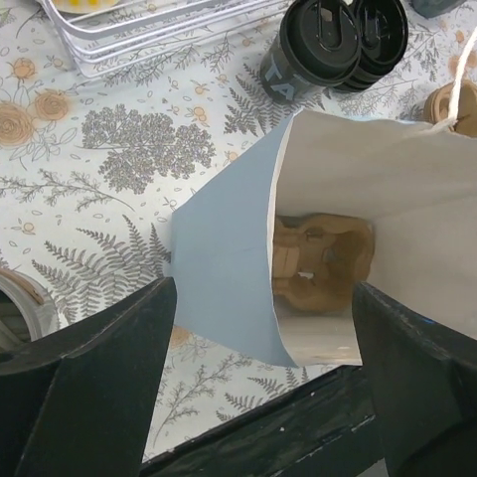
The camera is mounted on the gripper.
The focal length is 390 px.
Q1. Which way should a virtual pan shift the view, left or right, so that the paper bag at [468, 221] drifts toward the edge?
A1. left

Q2. If the gripper moved a little to the right in this view, would it get closer to the brown cup carrier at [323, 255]?
A2. yes

